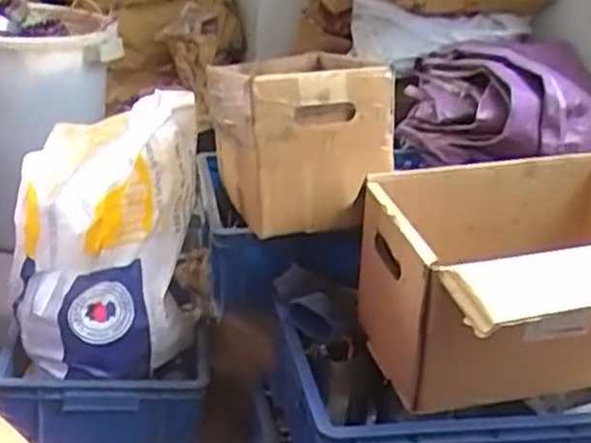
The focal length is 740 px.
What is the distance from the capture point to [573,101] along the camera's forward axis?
44.04 inches

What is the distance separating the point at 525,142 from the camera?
3.577 feet

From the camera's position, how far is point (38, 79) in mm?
1442

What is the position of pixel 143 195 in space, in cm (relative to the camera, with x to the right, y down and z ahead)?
(-20.6, -3.5, 99.5)

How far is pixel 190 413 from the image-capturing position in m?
1.053

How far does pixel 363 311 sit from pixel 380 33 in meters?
0.780

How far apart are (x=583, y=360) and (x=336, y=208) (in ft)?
1.076

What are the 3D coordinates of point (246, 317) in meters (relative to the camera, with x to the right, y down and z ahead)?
(-0.073, 0.142, 1.100)

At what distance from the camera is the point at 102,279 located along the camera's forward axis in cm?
100.7

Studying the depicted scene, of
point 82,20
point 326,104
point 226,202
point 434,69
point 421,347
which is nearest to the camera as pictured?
point 421,347

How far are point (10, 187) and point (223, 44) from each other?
0.973 m

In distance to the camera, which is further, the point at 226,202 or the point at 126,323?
the point at 226,202

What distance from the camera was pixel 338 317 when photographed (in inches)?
37.99

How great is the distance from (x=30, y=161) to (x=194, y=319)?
0.423m

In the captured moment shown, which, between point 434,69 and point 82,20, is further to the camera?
point 82,20

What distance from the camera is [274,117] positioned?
910 mm

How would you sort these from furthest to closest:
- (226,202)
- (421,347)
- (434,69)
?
(434,69)
(226,202)
(421,347)

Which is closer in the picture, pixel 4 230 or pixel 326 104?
pixel 326 104

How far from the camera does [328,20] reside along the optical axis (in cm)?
183.0

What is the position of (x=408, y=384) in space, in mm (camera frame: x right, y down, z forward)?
(131, 189, 865)

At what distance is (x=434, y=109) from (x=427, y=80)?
146mm

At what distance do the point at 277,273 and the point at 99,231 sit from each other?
0.256 metres

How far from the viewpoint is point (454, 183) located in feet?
2.973
